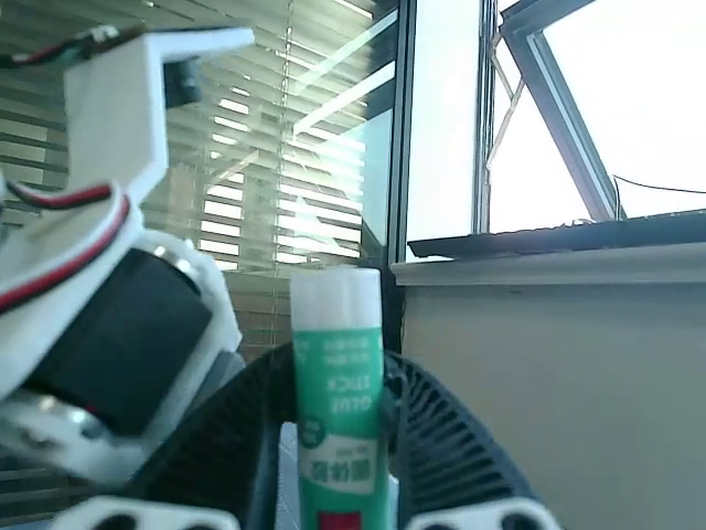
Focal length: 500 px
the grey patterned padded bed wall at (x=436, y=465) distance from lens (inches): Grey patterned padded bed wall not found.
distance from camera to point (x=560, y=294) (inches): 20
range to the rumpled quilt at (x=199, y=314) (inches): No rumpled quilt visible.
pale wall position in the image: (x=552, y=410)
